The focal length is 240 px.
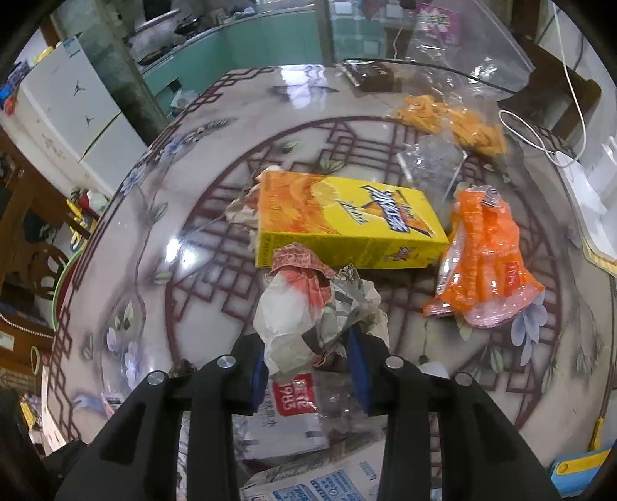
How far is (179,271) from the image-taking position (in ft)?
0.718

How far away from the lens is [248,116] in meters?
0.321

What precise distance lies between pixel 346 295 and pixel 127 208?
0.361 meters

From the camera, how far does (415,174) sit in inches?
7.34

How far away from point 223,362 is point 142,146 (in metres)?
1.996

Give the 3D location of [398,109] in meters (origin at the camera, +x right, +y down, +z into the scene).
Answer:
(0.131, -0.221, 0.279)

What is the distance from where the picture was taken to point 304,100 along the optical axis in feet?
1.048

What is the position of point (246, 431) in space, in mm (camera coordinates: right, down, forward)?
(-34, 94, 102)

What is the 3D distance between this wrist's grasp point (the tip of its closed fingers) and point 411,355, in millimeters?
92

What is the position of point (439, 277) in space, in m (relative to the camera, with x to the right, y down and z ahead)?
(0.101, 0.014, 0.165)

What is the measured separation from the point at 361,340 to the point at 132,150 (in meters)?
1.967

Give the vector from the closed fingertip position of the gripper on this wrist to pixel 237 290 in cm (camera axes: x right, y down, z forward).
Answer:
(-6.4, -1.0, 7.3)

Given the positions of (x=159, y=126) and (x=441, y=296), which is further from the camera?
(x=159, y=126)

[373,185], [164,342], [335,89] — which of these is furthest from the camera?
[335,89]

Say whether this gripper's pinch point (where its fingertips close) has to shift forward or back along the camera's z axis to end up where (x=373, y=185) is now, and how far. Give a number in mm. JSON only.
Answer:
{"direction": "forward", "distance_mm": 30}

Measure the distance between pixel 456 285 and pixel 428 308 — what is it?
0.097 ft

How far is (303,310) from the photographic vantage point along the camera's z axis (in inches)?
3.50

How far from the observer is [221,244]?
224mm

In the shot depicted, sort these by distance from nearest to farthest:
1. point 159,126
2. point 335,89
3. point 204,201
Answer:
point 204,201 < point 335,89 < point 159,126

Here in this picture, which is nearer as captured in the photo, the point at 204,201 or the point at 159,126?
the point at 204,201

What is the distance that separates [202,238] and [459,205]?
0.795ft

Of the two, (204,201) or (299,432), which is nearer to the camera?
(299,432)

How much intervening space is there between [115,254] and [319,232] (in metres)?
0.299

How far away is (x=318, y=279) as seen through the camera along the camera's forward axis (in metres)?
0.101

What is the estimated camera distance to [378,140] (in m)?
0.257

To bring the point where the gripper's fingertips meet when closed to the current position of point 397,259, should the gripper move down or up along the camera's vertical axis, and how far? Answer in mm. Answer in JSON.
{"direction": "up", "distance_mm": 37}

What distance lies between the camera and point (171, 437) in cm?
4.9
